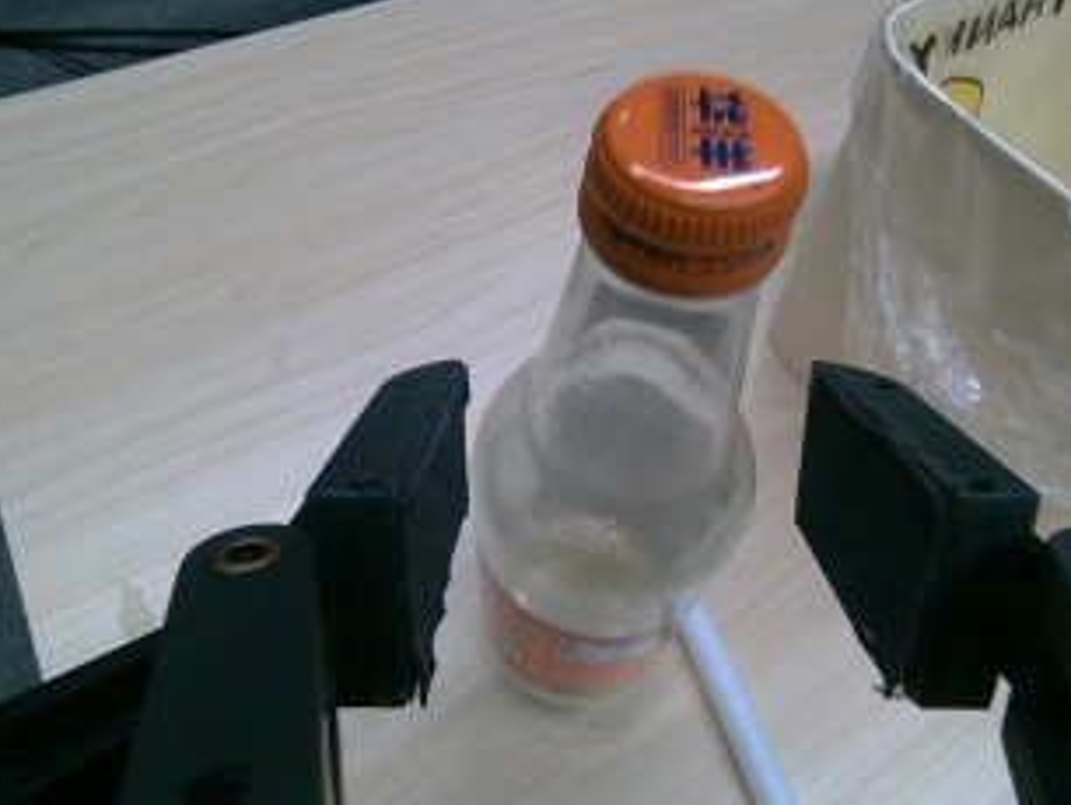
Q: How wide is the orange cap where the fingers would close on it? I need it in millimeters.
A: 28
